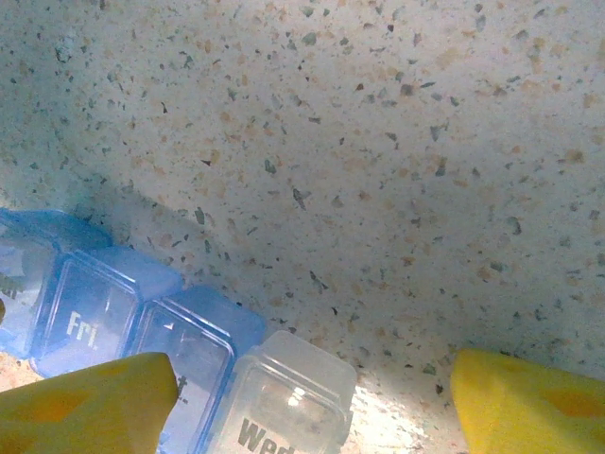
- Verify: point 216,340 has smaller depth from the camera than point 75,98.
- yes
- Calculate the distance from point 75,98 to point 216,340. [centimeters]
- 9.3 centimeters
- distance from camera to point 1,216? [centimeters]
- 10.9 centimeters
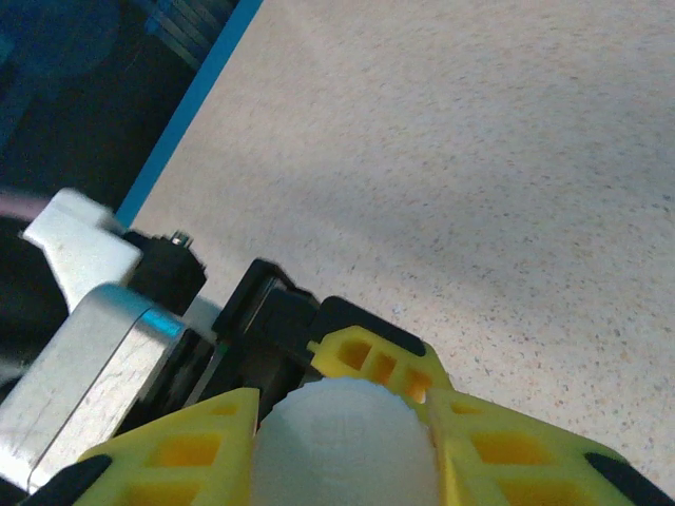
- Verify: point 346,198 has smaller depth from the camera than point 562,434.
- no
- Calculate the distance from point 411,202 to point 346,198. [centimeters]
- 7.5 centimeters
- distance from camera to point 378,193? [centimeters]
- 42.4 centimeters
